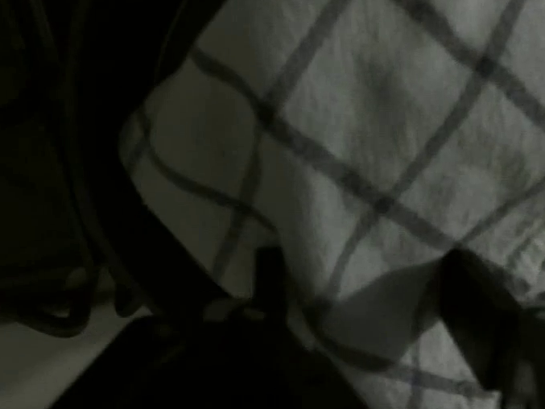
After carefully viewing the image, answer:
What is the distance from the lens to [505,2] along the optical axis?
0.14 metres

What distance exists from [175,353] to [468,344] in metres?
0.08

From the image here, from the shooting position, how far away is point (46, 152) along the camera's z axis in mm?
252

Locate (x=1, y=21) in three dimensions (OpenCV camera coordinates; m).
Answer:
(-0.105, -0.071, 0.228)

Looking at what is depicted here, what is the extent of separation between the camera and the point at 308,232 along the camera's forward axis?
13.9 cm

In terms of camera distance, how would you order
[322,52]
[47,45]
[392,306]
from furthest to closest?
[47,45] > [392,306] > [322,52]

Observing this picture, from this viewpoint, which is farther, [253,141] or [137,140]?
[137,140]

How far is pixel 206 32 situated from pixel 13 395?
0.755 feet

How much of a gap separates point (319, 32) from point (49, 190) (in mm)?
175

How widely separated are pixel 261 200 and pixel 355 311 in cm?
3.7

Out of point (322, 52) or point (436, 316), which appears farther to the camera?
point (436, 316)

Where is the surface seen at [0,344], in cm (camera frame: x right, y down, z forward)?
(-12.8, 6.6, 27.2)

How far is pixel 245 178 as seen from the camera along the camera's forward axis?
14.5cm

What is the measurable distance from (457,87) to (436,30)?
0.01 meters

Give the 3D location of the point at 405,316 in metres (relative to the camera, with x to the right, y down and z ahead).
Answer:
(0.035, 0.030, 0.157)

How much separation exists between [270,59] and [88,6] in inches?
2.36

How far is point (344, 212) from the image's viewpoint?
141 millimetres

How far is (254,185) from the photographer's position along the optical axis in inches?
5.66

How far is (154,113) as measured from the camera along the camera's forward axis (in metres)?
0.16

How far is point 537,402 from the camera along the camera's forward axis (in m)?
0.09

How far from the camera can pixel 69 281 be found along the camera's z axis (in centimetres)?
27.3

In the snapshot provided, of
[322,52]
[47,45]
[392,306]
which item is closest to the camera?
[322,52]

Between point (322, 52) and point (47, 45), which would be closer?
point (322, 52)
